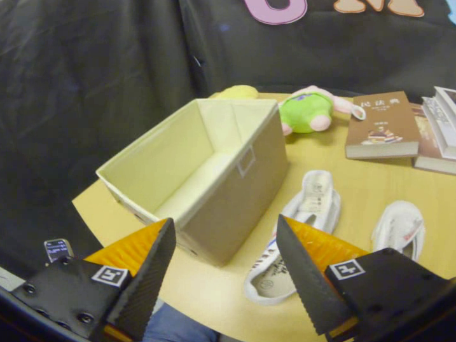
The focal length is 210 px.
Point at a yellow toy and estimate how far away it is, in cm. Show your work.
Pixel: (234, 92)
Opposite edges: (216, 92), (259, 92)
Size in pixels = 259 - 216 = 43 px
Real size: about 14.2 cm
Distance = focal length * real size / size in pixels = 210 * 14.2 / 43 = 69.3 cm
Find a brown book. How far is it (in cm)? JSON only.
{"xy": [381, 126], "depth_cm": 36.8}
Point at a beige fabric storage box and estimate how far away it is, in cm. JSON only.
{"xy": [221, 177], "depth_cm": 21.7}
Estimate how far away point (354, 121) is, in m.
0.44
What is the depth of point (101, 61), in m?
0.67
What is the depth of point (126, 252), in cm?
8.8
